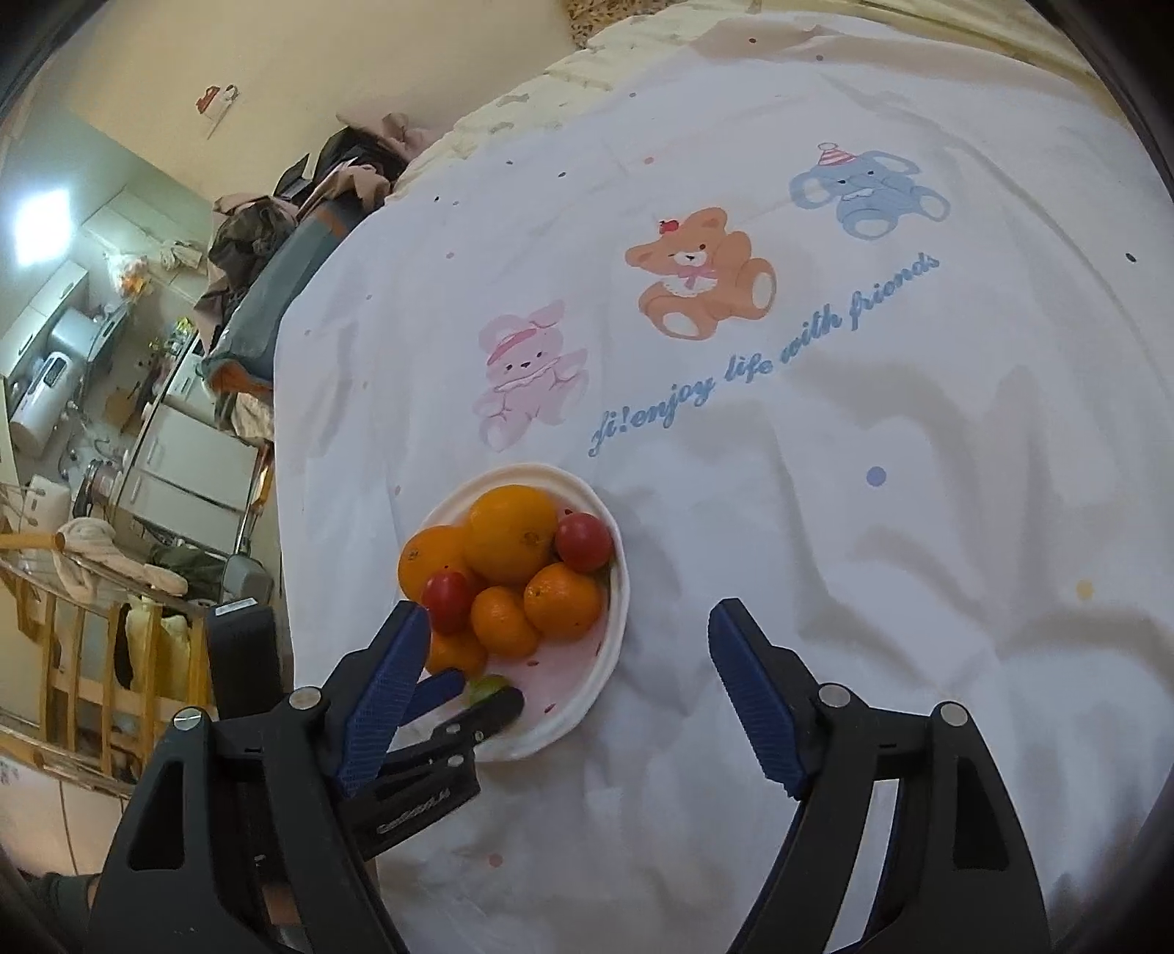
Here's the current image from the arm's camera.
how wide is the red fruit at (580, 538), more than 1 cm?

yes

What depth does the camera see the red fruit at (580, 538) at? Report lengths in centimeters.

23.9 cm

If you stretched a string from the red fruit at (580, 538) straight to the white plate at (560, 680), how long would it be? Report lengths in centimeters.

8.7 cm

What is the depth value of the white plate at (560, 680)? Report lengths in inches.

9.8 in

